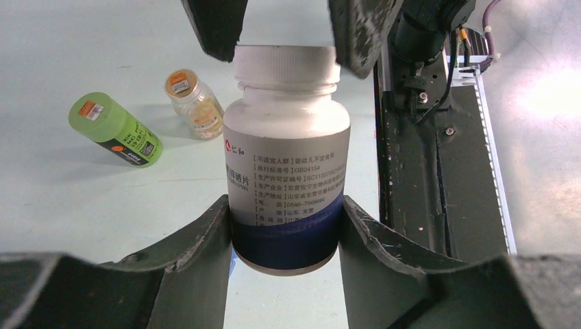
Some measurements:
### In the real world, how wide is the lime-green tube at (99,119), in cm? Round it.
5 centimeters wide.

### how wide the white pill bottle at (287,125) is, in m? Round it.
It's about 0.05 meters across.

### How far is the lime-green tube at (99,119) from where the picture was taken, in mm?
Around 307 millimeters.

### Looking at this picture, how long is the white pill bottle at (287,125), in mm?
Probably 85 millimeters.

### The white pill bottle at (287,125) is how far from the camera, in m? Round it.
The depth is 0.10 meters.

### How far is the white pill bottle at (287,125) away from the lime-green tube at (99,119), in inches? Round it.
Just about 12 inches.

